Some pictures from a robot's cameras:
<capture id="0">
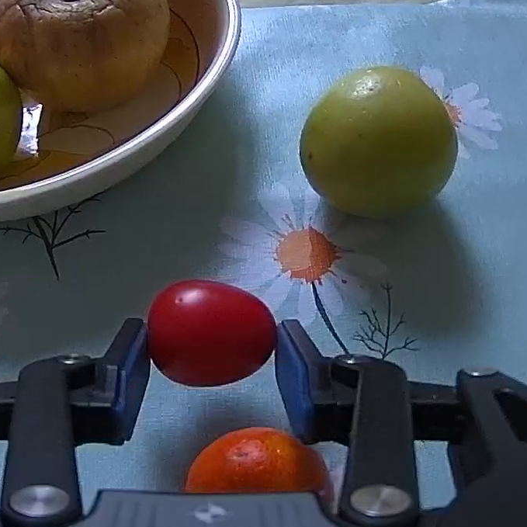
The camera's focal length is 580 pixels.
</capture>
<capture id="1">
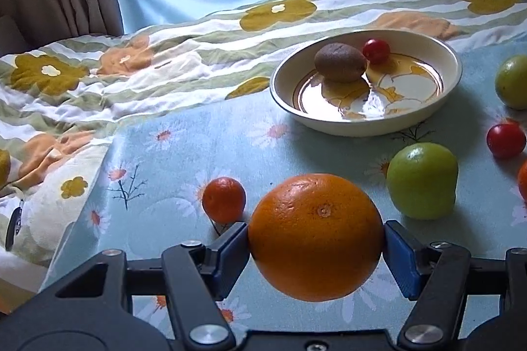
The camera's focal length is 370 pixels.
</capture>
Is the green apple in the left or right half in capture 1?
right
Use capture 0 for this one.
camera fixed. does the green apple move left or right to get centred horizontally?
left
